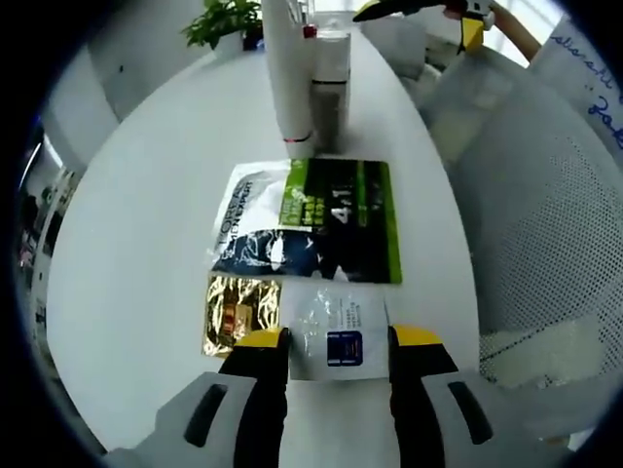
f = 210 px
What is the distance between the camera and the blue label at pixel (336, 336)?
Around 117 millimetres.

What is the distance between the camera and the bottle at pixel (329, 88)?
Around 130 millimetres.

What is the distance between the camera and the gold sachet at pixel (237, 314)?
Around 134 millimetres.

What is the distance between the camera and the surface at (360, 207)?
Around 169 millimetres.

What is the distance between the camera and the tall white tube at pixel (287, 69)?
Around 102 millimetres.

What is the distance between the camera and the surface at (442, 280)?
Around 143 millimetres.

